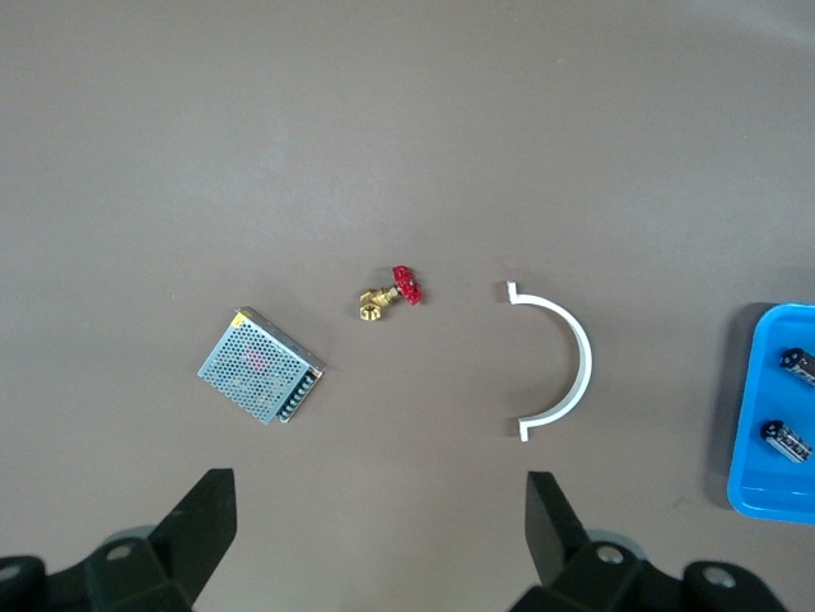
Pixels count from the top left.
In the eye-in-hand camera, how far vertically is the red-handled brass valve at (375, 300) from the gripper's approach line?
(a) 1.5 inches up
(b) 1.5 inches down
(a) 1.5 inches up
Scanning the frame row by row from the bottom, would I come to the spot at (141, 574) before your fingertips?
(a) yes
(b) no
(a) yes
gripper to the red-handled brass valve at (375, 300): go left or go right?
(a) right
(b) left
(b) left
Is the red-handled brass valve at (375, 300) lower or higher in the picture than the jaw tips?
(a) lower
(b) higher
(b) higher
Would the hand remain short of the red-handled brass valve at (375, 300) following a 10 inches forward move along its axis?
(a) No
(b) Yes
(b) Yes
